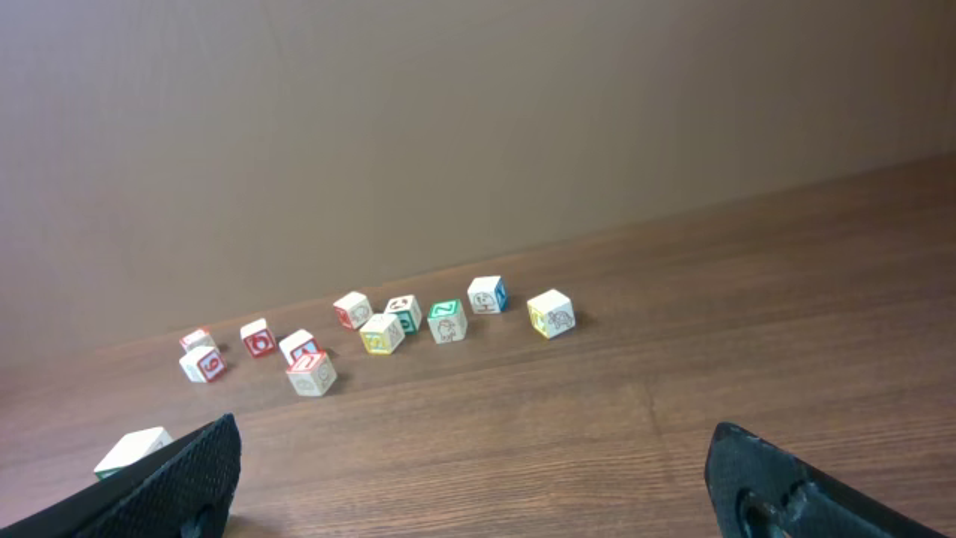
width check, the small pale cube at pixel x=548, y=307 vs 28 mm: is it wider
yes
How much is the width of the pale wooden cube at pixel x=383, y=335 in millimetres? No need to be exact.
about 44 mm
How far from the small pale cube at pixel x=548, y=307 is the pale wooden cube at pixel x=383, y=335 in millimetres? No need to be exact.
about 168 mm
